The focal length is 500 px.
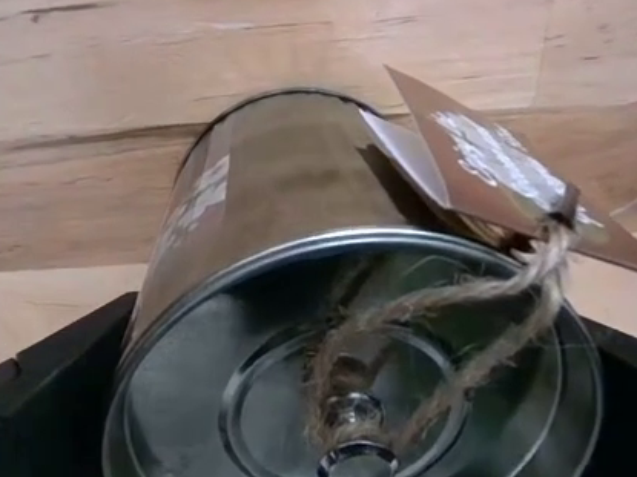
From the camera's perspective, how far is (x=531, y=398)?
0.080 metres

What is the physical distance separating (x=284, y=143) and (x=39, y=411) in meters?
0.064

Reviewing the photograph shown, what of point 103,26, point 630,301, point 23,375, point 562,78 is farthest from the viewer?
point 630,301

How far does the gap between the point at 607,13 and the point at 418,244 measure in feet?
0.395

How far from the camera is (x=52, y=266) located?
6.06 inches

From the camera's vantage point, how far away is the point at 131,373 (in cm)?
6.7

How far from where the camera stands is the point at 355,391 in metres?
0.073

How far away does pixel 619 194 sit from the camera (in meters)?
0.170

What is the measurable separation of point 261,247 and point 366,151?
4.0cm

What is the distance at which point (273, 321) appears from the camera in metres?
0.069

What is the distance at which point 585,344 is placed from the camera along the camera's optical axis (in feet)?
0.245

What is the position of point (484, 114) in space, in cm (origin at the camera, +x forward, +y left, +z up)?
(15.0, -4.9, 3.7)

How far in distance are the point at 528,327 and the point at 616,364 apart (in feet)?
0.062

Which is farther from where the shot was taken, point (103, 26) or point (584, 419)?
point (103, 26)

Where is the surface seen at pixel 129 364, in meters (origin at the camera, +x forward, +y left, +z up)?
(0.066, 0.026, -0.017)

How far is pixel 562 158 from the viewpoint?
16.1cm

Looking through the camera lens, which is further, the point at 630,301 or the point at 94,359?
the point at 630,301

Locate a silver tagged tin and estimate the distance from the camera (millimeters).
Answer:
[355,332], 71 millimeters
